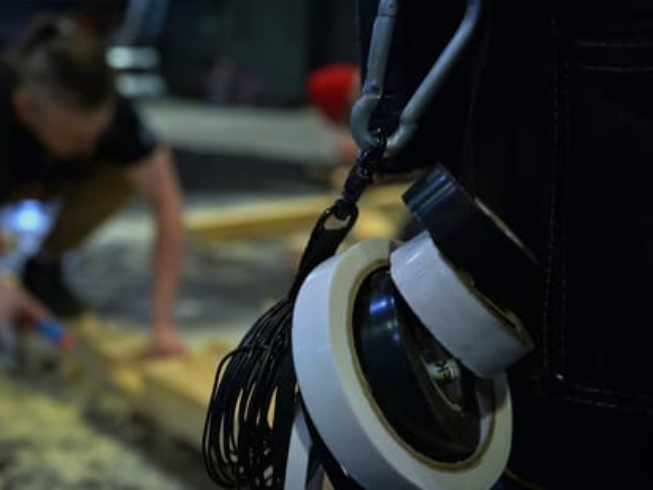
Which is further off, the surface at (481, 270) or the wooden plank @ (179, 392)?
The farther one is the wooden plank @ (179, 392).

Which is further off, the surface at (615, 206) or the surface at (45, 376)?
The farther one is the surface at (45, 376).

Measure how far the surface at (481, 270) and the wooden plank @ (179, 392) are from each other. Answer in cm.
Roughly 94 cm.

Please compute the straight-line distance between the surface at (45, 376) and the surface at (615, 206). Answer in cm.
It's about 152 cm.

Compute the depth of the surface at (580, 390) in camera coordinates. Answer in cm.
Roughly 138 cm.

